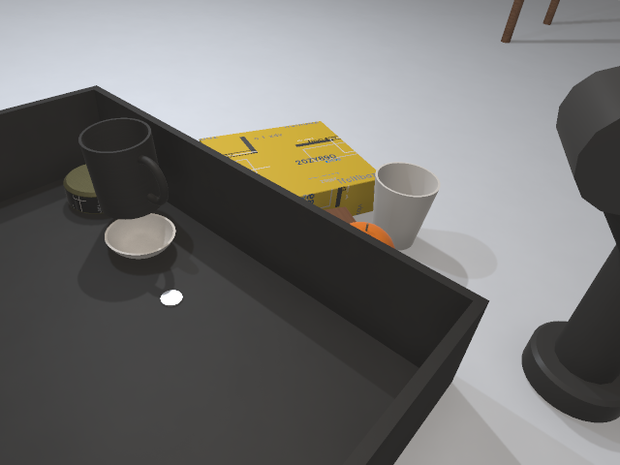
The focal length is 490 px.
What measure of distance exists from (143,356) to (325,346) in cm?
18.5

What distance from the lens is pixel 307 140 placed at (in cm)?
76.9

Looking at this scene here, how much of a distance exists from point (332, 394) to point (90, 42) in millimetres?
1075

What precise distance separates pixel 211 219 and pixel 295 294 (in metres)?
0.158

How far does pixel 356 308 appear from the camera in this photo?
0.536 metres

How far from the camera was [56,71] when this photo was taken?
3.353 ft

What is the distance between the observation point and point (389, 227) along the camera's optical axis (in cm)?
64.2

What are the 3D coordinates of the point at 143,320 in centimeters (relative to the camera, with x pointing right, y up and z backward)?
(-17.8, -9.4, -52.7)

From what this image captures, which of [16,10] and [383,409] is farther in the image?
[16,10]

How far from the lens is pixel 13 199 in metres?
0.668

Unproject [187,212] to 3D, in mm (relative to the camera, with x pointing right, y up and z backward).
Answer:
(-168, 27, -675)

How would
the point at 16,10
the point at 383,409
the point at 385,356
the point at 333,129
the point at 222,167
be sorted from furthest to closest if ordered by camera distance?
the point at 16,10
the point at 333,129
the point at 222,167
the point at 385,356
the point at 383,409

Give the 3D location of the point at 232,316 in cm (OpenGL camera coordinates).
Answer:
(-8.5, -9.2, -54.4)

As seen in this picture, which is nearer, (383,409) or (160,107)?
(383,409)

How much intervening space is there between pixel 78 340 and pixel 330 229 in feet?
0.916

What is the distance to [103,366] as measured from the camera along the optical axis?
0.477 m

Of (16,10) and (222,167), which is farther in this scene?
(16,10)

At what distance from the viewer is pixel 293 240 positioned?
0.555 metres

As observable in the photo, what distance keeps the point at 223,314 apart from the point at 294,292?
88mm

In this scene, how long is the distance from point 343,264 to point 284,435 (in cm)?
17.7

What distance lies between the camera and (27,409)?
0.436 meters

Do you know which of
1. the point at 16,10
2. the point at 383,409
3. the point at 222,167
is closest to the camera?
the point at 383,409

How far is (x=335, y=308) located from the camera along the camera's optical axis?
0.559 metres
